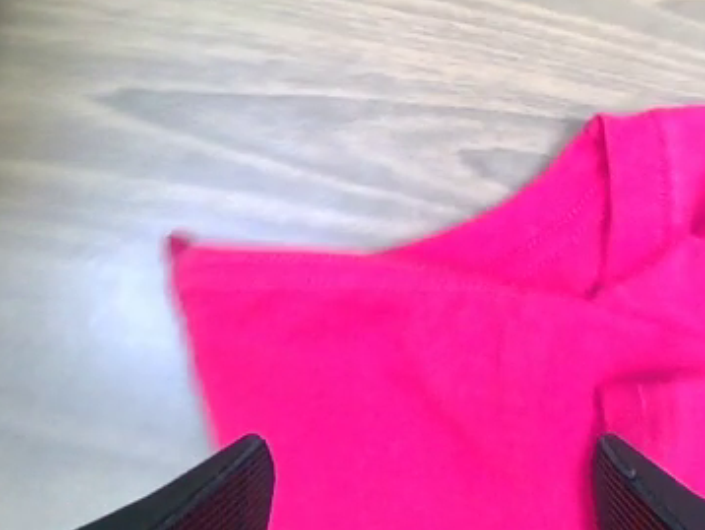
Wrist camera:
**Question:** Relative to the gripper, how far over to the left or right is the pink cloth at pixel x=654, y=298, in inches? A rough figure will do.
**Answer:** 3 to the right

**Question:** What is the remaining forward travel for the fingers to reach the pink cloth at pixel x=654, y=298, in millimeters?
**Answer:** 111

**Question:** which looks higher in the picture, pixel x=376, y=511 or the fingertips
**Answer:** the fingertips

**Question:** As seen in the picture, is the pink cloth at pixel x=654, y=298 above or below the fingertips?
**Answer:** above

